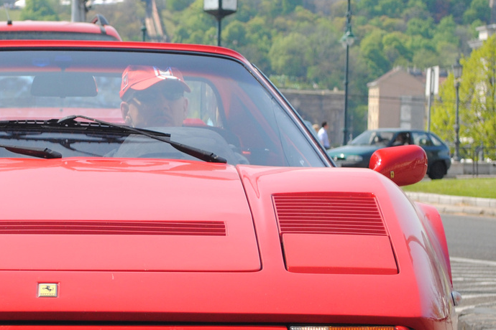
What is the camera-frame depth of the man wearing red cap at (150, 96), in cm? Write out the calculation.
Edge pixels: (119, 92), (189, 92)
Physical span parallel to the image plane ≈ 21.1 cm
Span in pixels = 189 - 119 = 70 px
Focal length ≈ 1280 px
Depth = focal length * physical span / span in pixels = 1280 * 21.1 / 70 = 385.8 cm
